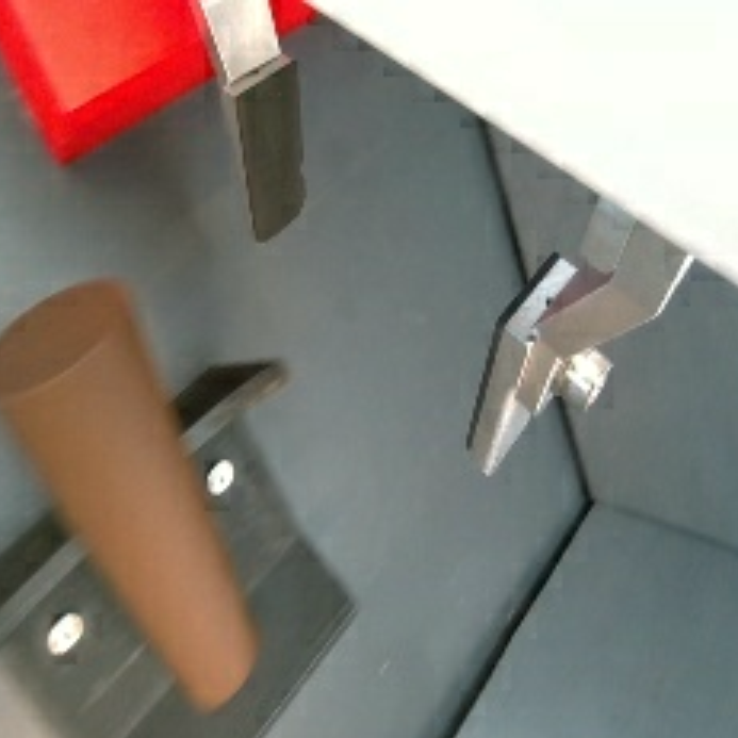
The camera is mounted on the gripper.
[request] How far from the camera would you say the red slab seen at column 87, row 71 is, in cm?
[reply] Estimated at 15.8 cm.
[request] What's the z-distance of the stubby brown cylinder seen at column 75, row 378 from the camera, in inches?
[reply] Roughly 4.1 in.
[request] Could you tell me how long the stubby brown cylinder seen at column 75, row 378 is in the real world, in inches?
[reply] I'd say 5.8 in.
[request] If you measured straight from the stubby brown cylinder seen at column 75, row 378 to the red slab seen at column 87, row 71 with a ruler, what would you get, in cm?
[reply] approx 9.6 cm
